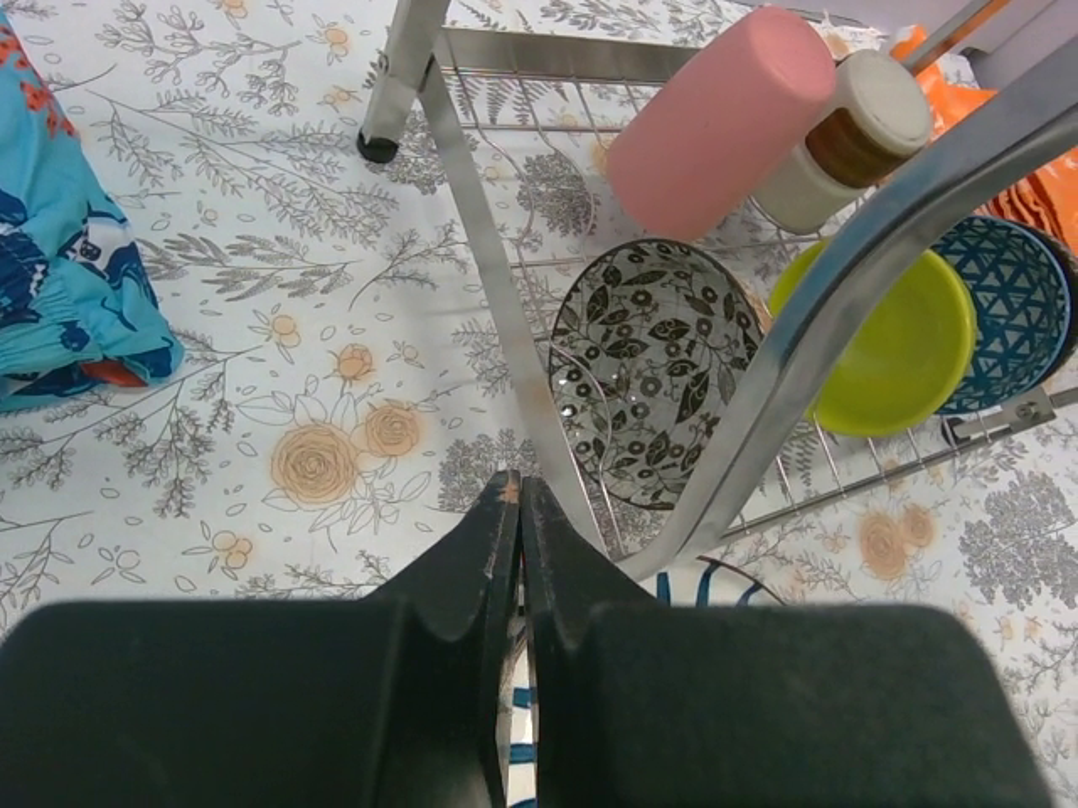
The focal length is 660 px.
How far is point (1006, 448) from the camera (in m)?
0.53
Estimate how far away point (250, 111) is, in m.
0.35
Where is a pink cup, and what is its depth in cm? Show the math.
Location: (725, 122)
Opposite edges: (675, 75), (770, 170)
Apparent span = √((770 − 675)² + (170 − 75)²) = 134 px
Real span ≈ 6.9 cm
Distance from the camera = focal length × real span ÷ apparent span = 660 × 6.9 ÷ 134 = 34.0 cm
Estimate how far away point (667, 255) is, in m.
0.28
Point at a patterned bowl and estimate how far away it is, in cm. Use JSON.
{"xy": [657, 335], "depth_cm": 33.1}
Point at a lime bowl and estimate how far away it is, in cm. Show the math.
Location: (907, 357)
Opposite edges: (850, 435), (964, 283)
Apparent span = √((964 − 850)² + (435 − 283)²) = 190 px
Real span ≈ 9.6 cm
Distance from the camera = focal length × real span ÷ apparent span = 660 × 9.6 ÷ 190 = 33.3 cm
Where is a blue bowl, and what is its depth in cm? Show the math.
Location: (1013, 273)
Opposite edges: (999, 220), (1007, 398)
Apparent span = √((1007 − 999)² + (398 − 220)²) = 178 px
Real span ≈ 10.0 cm
Distance from the camera = focal length × real span ÷ apparent span = 660 × 10.0 ÷ 178 = 37.1 cm
